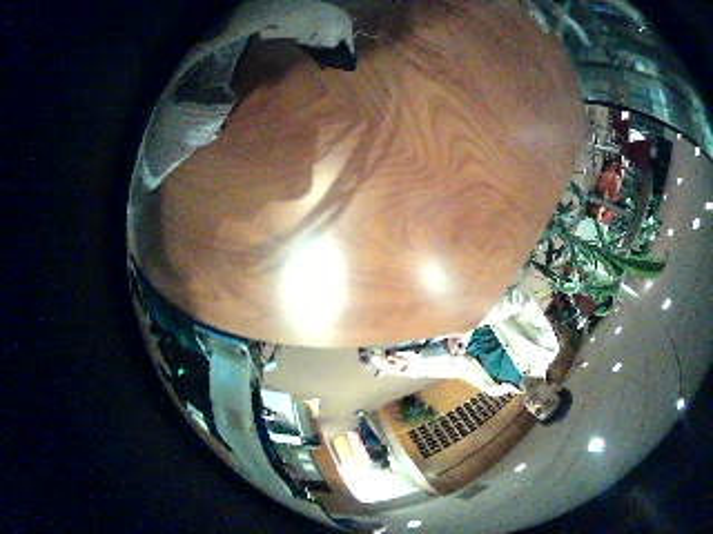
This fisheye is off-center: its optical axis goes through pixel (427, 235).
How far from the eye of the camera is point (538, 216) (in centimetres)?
27.9

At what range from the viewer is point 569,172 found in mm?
284

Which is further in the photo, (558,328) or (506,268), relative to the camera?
(558,328)

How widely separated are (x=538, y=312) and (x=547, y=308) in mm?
5608

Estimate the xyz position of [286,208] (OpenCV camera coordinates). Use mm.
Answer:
(-100, -19, 95)

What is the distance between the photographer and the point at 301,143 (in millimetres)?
84

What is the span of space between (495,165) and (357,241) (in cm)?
16.4

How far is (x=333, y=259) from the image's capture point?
0.429 ft

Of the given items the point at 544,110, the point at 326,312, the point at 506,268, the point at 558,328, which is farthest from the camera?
the point at 558,328

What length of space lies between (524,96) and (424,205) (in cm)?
18.7

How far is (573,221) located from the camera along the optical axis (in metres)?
0.625

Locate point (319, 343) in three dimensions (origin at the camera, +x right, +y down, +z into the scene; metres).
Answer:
(-0.135, 0.136, 0.163)

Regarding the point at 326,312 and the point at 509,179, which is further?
the point at 509,179

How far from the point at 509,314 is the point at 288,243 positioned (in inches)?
31.89

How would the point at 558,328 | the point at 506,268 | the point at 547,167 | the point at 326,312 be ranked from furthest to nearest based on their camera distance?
the point at 558,328 → the point at 506,268 → the point at 547,167 → the point at 326,312

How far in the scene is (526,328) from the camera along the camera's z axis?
629 millimetres

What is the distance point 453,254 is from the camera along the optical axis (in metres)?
0.203

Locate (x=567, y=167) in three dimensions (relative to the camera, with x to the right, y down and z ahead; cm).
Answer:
(29.2, -14.1, 27.0)

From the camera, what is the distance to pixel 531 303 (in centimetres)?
68.1

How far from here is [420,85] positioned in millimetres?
100

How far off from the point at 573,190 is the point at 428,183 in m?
0.807

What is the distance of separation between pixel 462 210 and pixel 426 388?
4951 millimetres

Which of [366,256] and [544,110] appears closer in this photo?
[366,256]
